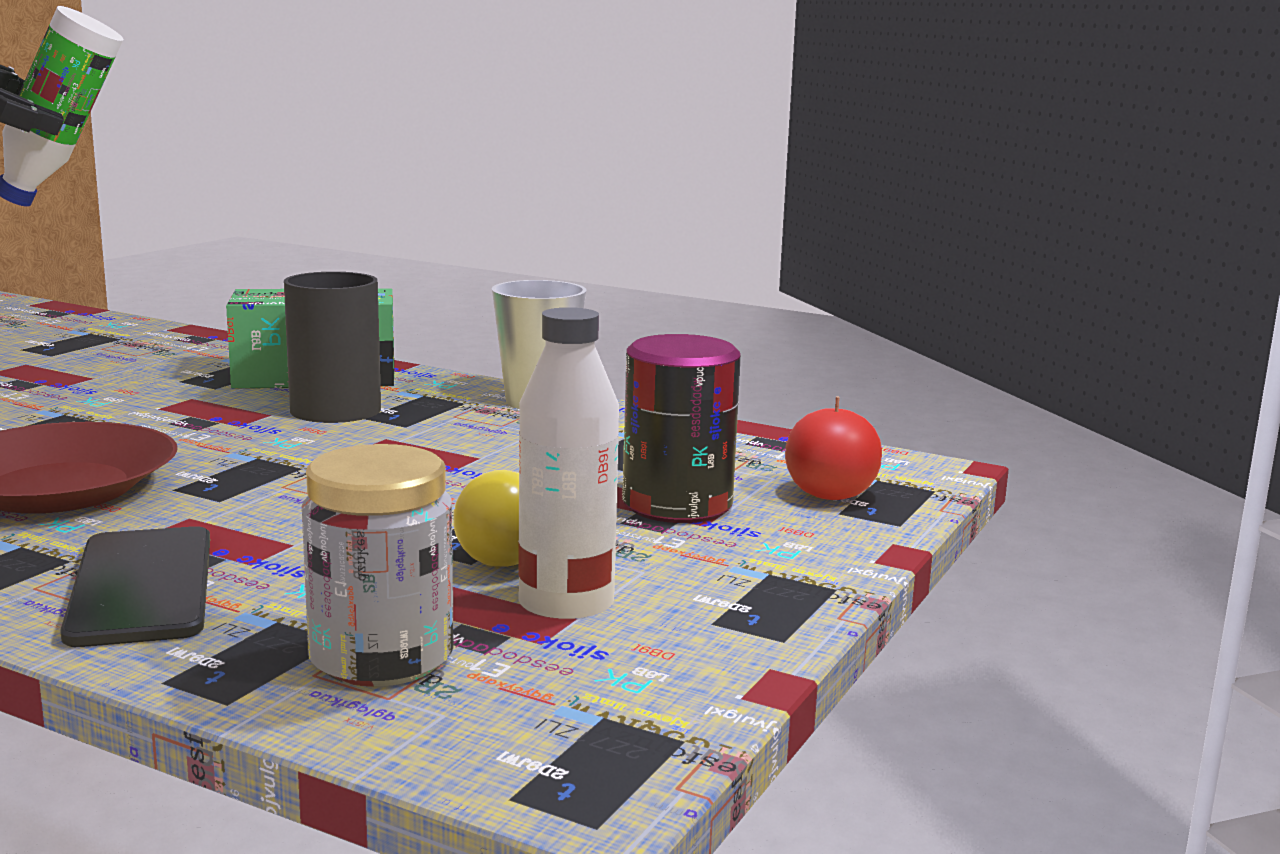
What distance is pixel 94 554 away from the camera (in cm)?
78.7

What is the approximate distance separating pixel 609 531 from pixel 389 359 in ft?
1.596

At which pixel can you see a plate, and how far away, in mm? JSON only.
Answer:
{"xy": [76, 464], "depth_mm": 948}

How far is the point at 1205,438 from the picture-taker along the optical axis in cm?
361.4

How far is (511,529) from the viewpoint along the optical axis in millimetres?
778

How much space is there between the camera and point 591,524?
730 mm

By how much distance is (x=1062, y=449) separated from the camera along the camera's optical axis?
3861mm

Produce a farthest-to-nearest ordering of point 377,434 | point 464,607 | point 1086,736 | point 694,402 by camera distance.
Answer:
point 1086,736 > point 377,434 > point 694,402 > point 464,607

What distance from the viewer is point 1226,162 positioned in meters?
3.473

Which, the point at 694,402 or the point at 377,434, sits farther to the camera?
the point at 377,434

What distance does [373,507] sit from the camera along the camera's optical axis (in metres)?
0.632

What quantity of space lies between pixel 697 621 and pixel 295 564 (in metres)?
0.242

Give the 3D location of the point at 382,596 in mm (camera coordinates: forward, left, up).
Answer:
(643, 121, -80)

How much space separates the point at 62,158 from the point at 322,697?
0.666m

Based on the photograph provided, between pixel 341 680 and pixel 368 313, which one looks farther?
pixel 368 313

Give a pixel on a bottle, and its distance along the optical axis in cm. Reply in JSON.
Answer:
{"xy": [62, 91], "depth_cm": 108.8}

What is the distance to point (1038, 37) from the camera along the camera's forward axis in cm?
414.1

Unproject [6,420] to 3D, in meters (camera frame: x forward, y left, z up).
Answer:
(1.054, 0.488, 0.005)

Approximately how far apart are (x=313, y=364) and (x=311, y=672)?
0.430 metres
